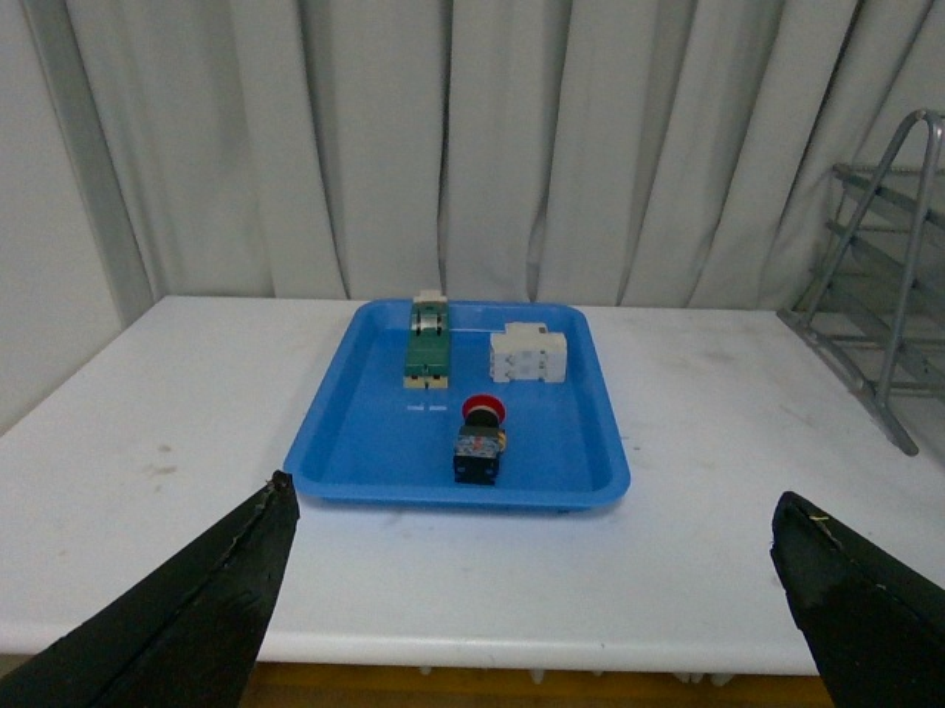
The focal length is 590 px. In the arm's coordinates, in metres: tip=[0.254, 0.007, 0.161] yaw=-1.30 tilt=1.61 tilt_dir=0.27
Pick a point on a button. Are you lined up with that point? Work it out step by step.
Button: pixel (480, 437)
Where the gripper would land if lowered vertically: below the picture
Offset right in the picture ≈ 0.005 m
Offset up in the picture ≈ 0.317 m
Picture right, in the arm's axes = (cos(yaw), sin(yaw)) = (cos(-1.30), sin(-1.30)) = (0.267, -0.964)
Picture up, in the arm's axes = (-sin(yaw), cos(yaw)) = (0.964, 0.267)
Move = offset right × picture right + offset up × picture up = 0.005 × (0.267, -0.964) + 0.317 × (0.964, 0.267) = (0.307, 0.080) m
New position = tip + move = (0.254, 0.007) + (0.307, 0.080) = (0.561, 0.087) m
Length of the move = √(0.307² + 0.080²) = 0.317 m
Lined up (within 0.02 m)? 0.317 ≥ 0.02, so no
